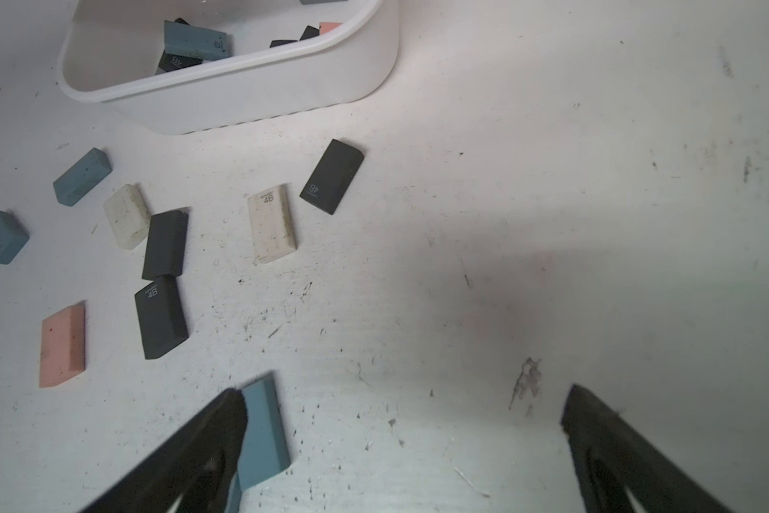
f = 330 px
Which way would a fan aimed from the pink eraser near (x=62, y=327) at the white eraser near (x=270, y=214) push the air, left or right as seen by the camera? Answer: Right
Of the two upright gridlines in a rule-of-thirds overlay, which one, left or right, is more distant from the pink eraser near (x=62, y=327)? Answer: Right
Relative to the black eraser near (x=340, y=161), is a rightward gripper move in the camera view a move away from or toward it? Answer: Away from
